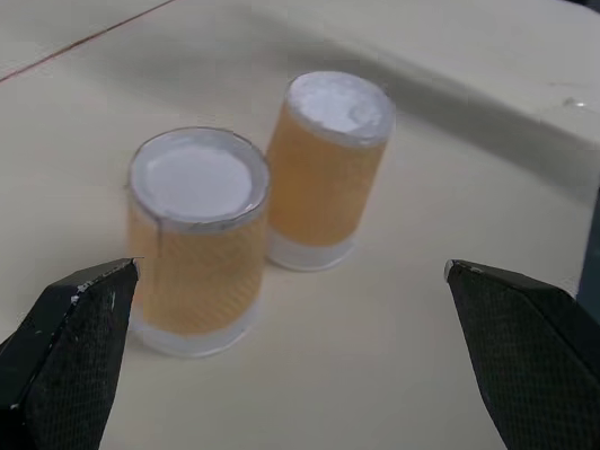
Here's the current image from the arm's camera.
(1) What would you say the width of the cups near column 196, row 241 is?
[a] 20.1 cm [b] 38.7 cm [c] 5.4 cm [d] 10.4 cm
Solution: c
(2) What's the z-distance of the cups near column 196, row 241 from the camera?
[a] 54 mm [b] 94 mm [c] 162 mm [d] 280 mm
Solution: c
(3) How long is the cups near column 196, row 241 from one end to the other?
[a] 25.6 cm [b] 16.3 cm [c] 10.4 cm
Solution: c
